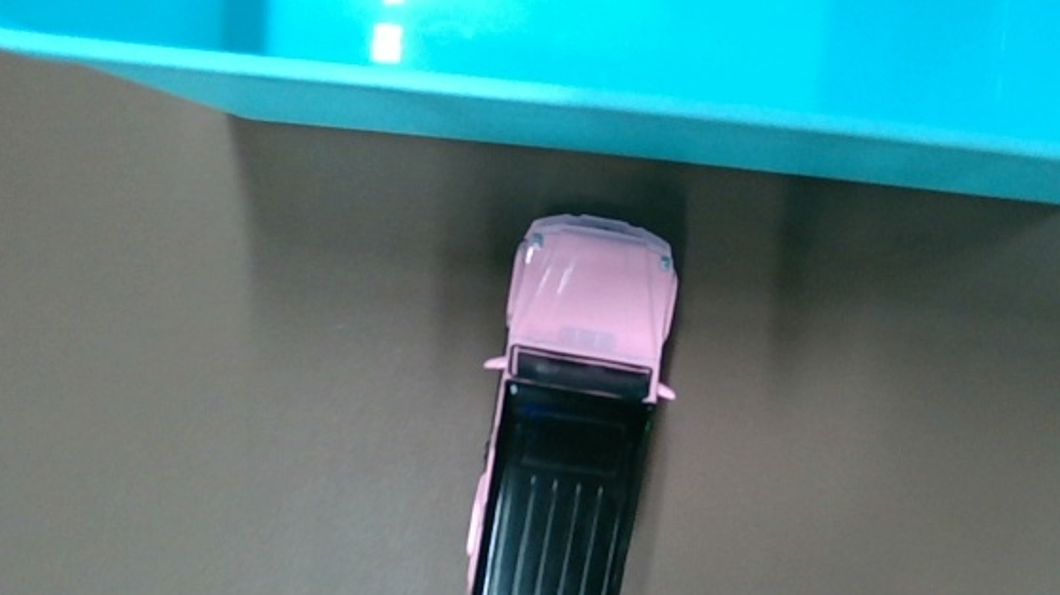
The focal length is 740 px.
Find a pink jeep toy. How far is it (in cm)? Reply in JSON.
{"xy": [592, 281], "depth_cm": 21.9}
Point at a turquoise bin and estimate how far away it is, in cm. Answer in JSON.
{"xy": [964, 54], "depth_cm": 24.9}
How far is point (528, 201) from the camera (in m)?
0.248
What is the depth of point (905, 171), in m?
0.212
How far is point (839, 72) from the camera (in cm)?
24.8
